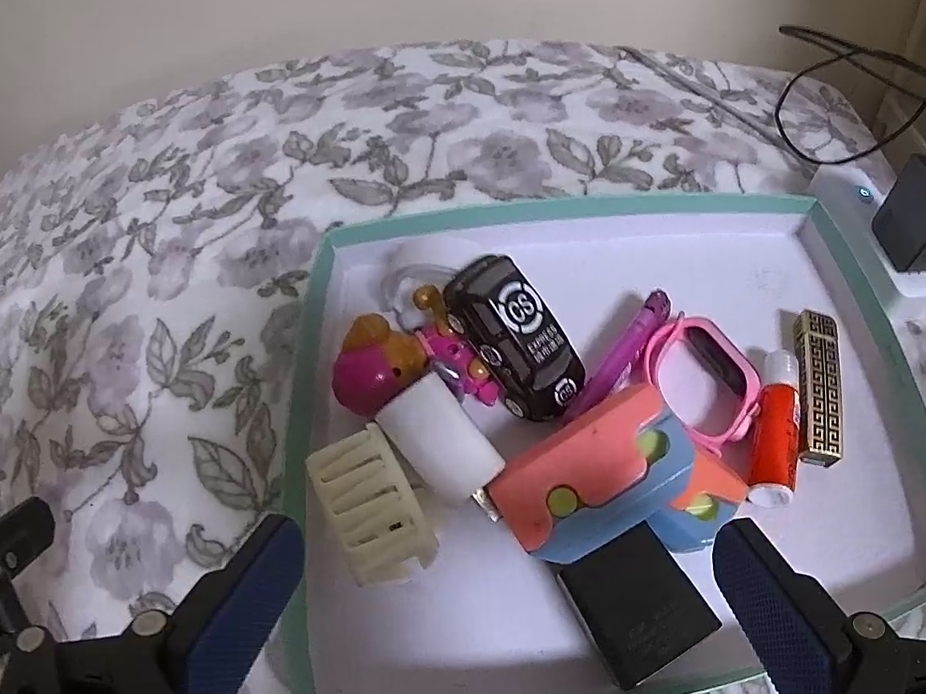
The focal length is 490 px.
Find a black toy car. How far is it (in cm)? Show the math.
Location: (513, 335)
Edge pixels: (483, 361), (553, 315)
Apparent span = sqrt((553 - 483)^2 + (361 - 315)^2) = 84 px
Actual span: about 3.3 cm
Depth = focal length * actual span / apparent span = 490 * 3.3 / 84 = 19.2 cm
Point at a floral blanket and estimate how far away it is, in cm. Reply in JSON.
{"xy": [118, 308], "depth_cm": 27.5}
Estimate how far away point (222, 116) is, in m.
0.392
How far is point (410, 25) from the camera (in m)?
0.407
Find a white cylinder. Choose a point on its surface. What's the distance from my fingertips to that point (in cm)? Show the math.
Where the fingertips would meet: at (508, 510), depth: about 12.9 cm
White cylinder: at (439, 437), depth: about 16.5 cm
Ahead = object depth - fingertip depth = 16.5 - 12.9 = 3.6 cm
Right of the fingertips: about -2.3 cm
Down from the fingertips: about -1.5 cm
Straight-line distance = sqrt(ahead^2 + right^2 + down^2) = sqrt(3.6^2 + (-2.3)^2 + (-1.5)^2) = 4.5 cm
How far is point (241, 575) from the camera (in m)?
0.079
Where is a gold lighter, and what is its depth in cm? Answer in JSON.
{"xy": [818, 393], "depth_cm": 19.8}
